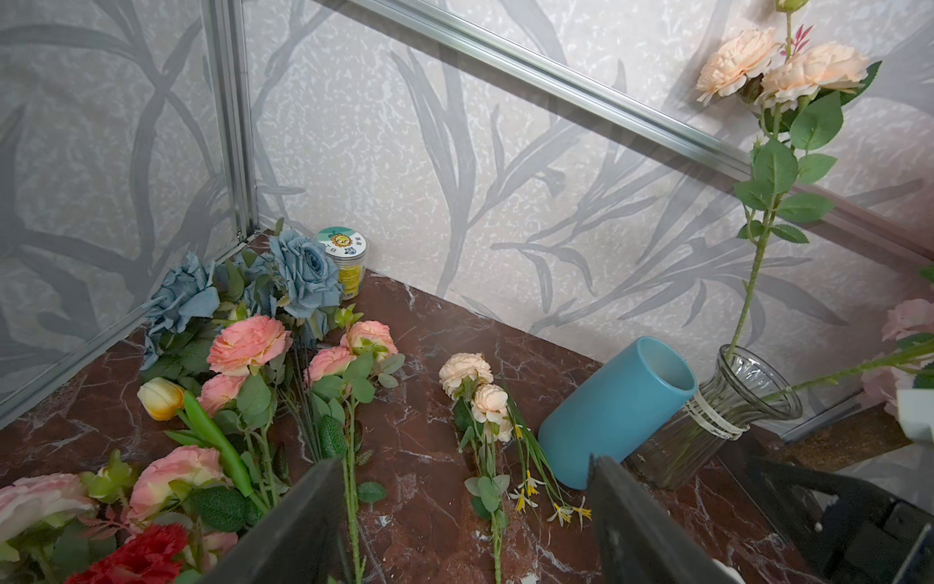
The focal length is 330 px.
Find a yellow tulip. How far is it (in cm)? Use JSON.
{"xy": [162, 399], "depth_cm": 33.2}
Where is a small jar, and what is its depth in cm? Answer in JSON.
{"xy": [348, 258], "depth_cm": 50.6}
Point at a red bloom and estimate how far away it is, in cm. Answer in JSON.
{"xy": [137, 556], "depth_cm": 21.8}
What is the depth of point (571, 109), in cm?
45.5
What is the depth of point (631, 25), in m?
0.393
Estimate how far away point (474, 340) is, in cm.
59.1
